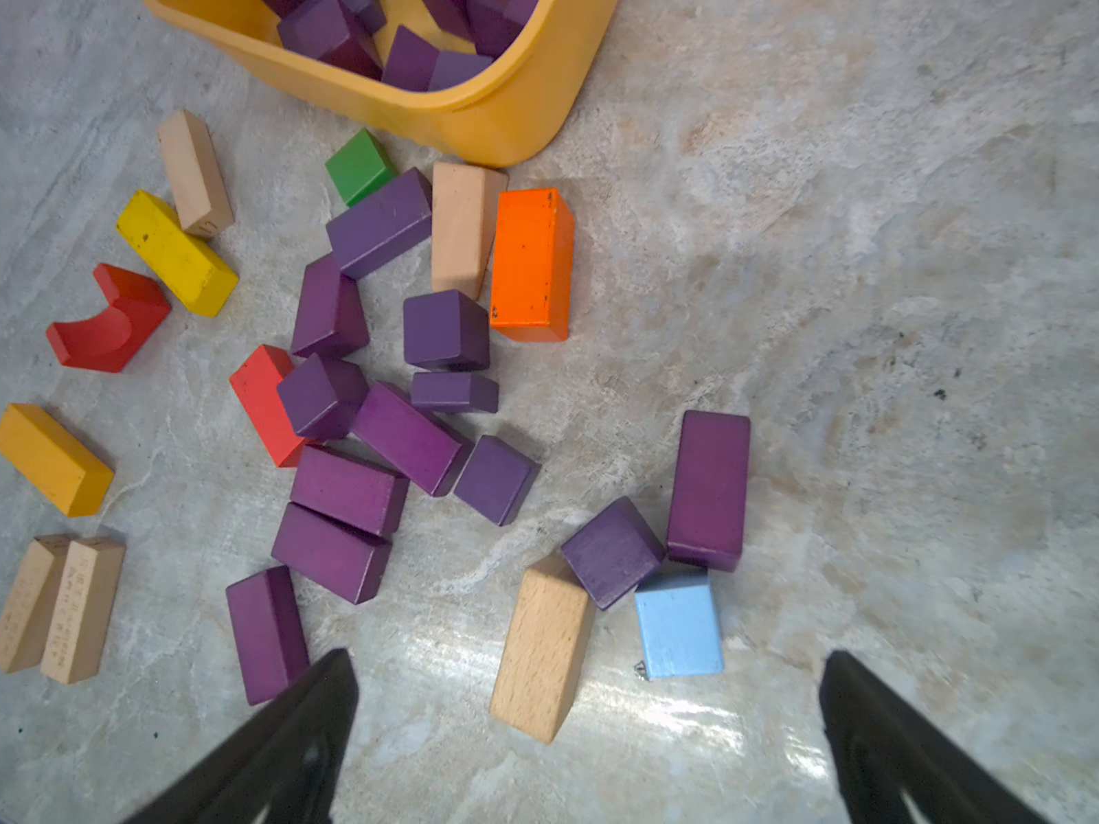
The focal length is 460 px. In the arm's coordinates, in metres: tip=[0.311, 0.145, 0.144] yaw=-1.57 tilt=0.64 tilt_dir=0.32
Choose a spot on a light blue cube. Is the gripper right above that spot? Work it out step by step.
Light blue cube: pixel (676, 605)
Where the gripper would land: (661, 570)
Offset right in the image: about 0.007 m
Offset up in the image: about -0.011 m
Image right, in the arm's axes = (cos(yaw), sin(yaw)) = (cos(-1.57), sin(-1.57)) = (0.001, -1.000)
Image up, in the arm's axes = (-sin(yaw), cos(yaw)) = (1.000, 0.001)
Move = offset right * image right + offset up * image up = 0.007 * (0.001, -1.000) + (-0.011) * (1.000, 0.001) = (-0.011, -0.007) m
Goal = tip + move = (0.311, 0.145) + (-0.011, -0.007) = (0.300, 0.138) m
Distance to move = sqrt((-0.011)^2 + (-0.007)^2) = 0.013 m
Lined up (within 0.02 m)? 0.013 < 0.02, so yes
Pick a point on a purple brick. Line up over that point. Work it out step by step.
Purple brick: pixel (707, 510)
Where the gripper would land: (661, 570)
Offset right in the image: about 0.021 m
Offset up in the image: about 0.025 m
Image right, in the arm's axes = (cos(yaw), sin(yaw)) = (cos(-1.57), sin(-1.57)) = (0.001, -1.000)
Image up, in the arm's axes = (-sin(yaw), cos(yaw)) = (1.000, 0.001)
Move = offset right * image right + offset up * image up = 0.021 * (0.001, -1.000) + 0.025 * (1.000, 0.001) = (0.025, -0.021) m
Goal = tip + move = (0.311, 0.145) + (0.025, -0.021) = (0.336, 0.124) m
Distance to move = sqrt(0.025^2 + (-0.021)^2) = 0.033 m
Lined up before moving (within 0.02 m)? 0.033 >= 0.02, so no
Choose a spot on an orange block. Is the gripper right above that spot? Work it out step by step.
Orange block: pixel (534, 227)
Where the gripper would land: (661, 570)
Offset right in the image: about -0.055 m
Offset up in the image: about 0.147 m
Image right, in the arm's axes = (cos(yaw), sin(yaw)) = (cos(-1.57), sin(-1.57)) = (0.001, -1.000)
Image up, in the arm's axes = (-sin(yaw), cos(yaw)) = (1.000, 0.001)
Move = offset right * image right + offset up * image up = -0.055 * (0.001, -1.000) + 0.147 * (1.000, 0.001) = (0.147, 0.055) m
Goal = tip + move = (0.311, 0.145) + (0.147, 0.055) = (0.458, 0.200) m
Distance to move = sqrt(0.147^2 + 0.055^2) = 0.157 m
Lined up (within 0.02 m)? 0.157 >= 0.02, so no
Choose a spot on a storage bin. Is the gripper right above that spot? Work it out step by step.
Storage bin: pixel (492, 121)
Where the gripper would land: (661, 570)
Offset right in the image: about -0.069 m
Offset up in the image: about 0.187 m
Image right, in the arm's axes = (cos(yaw), sin(yaw)) = (cos(-1.57), sin(-1.57)) = (0.001, -1.000)
Image up, in the arm's axes = (-sin(yaw), cos(yaw)) = (1.000, 0.001)
Move = offset right * image right + offset up * image up = -0.069 * (0.001, -1.000) + 0.187 * (1.000, 0.001) = (0.187, 0.069) m
Goal = tip + move = (0.311, 0.145) + (0.187, 0.069) = (0.498, 0.214) m
Distance to move = sqrt(0.187^2 + 0.069^2) = 0.199 m
Lined up (within 0.02 m)? 0.199 >= 0.02, so no
